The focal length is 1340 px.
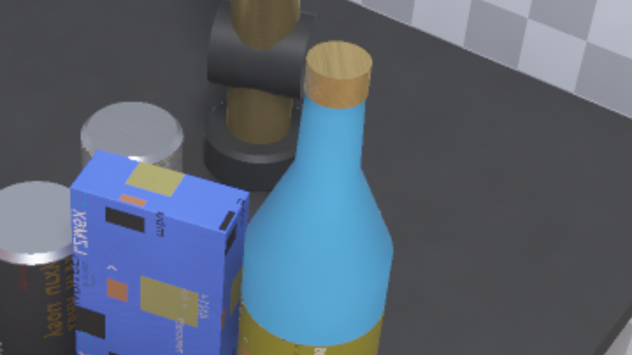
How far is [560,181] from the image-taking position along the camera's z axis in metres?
1.04

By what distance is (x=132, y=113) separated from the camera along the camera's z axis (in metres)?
0.87

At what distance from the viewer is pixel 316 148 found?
0.64 m

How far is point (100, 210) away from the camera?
729 millimetres

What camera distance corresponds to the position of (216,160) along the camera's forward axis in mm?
995

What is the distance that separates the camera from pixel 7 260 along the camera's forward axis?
0.78 meters
